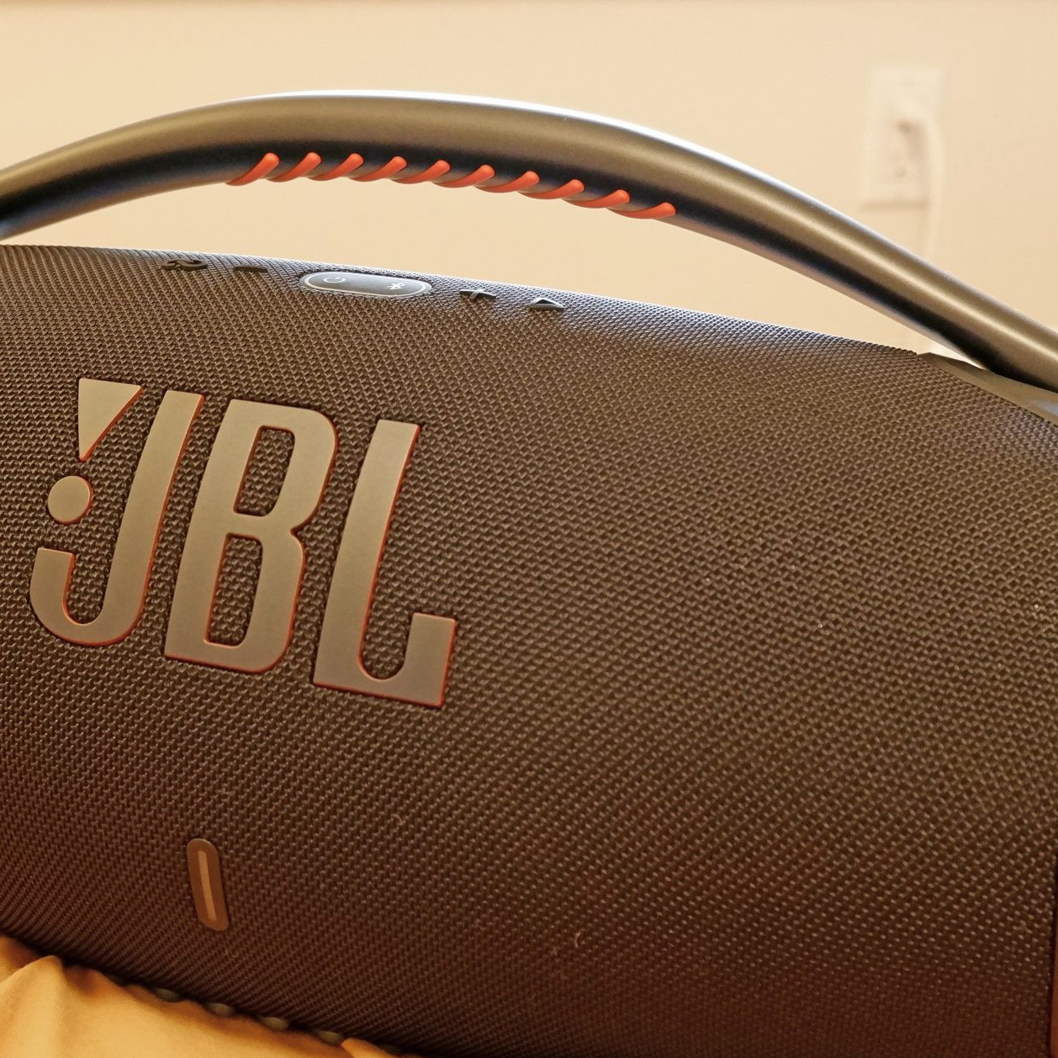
Longest side of the jbl logo — how long? [inches] A rough figure will do. Digits only. Answer: 4
As seen in the photo, which lies farther from the camera: the orange accent strip under handle or the jbl logo? Answer: orange accent strip under handle
In this picture, how far from the camera is the jbl boombox 3 speaker seen at <459, 623>? [inches] A rough figure will do. Digits only. Answer: 20
The orange accent strip under handle: how long? [inches] A rough figure will do. Digits only. Answer: 5
